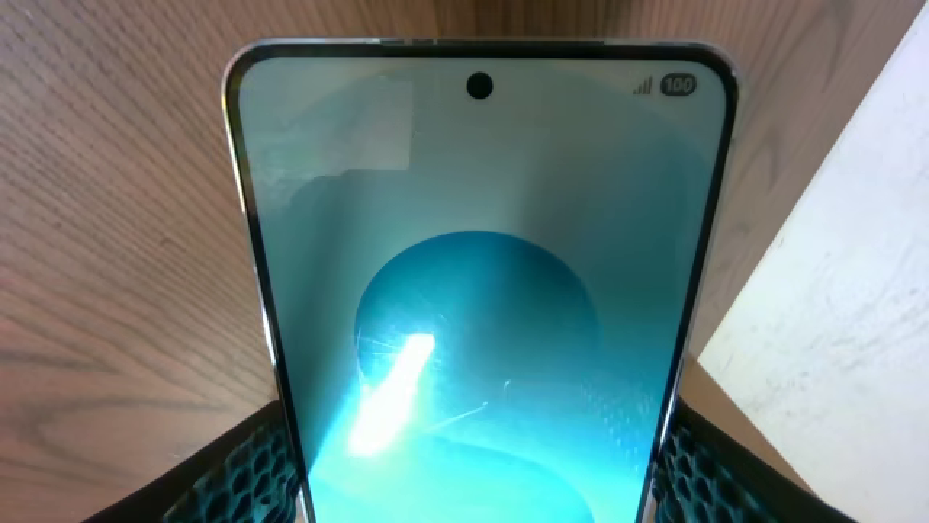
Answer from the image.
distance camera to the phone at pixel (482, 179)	2.7 in
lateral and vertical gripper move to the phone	Right by 0.1 in and up by 2.1 in
